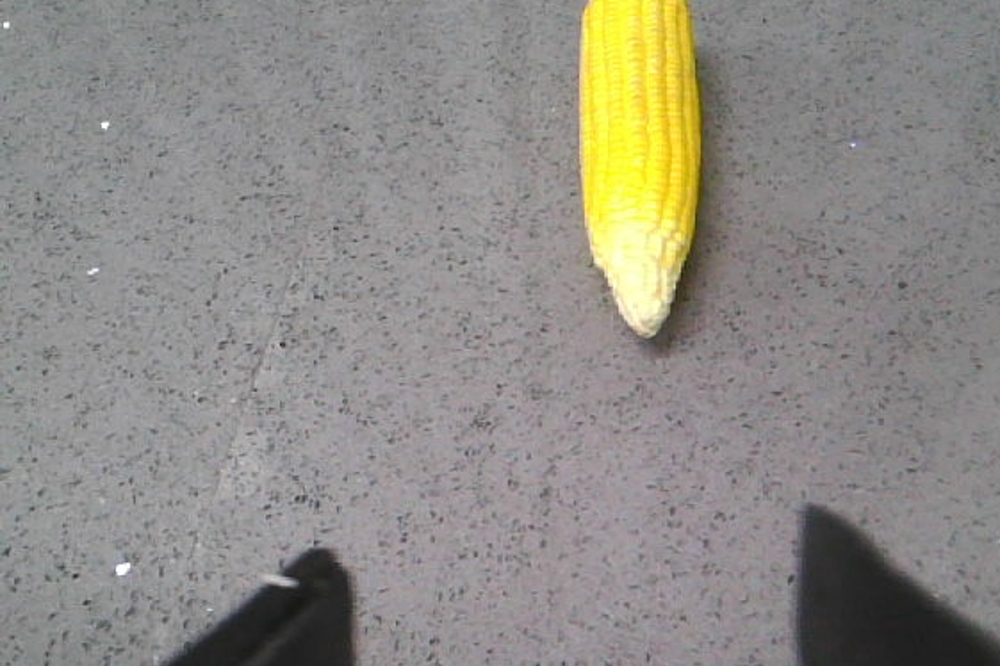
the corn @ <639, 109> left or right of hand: right
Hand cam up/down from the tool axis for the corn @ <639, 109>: up
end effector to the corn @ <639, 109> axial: 0.25 meters
